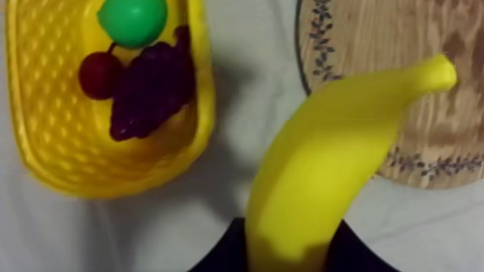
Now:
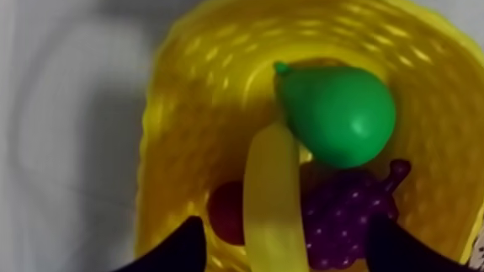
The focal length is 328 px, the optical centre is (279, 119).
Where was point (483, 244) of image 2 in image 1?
[317, 66]
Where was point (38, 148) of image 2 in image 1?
out of view
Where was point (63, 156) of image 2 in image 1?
[5, 130]
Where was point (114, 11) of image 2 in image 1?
hidden
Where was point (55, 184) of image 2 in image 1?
[5, 157]
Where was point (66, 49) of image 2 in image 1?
out of view
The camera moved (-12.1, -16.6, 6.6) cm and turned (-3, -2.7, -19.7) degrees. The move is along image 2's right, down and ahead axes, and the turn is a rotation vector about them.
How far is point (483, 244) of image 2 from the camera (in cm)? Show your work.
Match in image 1: (317, 66)
Lens distortion: too large to triangulate
Depth ≈ 24.4 cm
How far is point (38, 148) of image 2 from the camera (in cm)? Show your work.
Match in image 1: out of view, so can't triangulate
Depth ≈ 28.6 cm
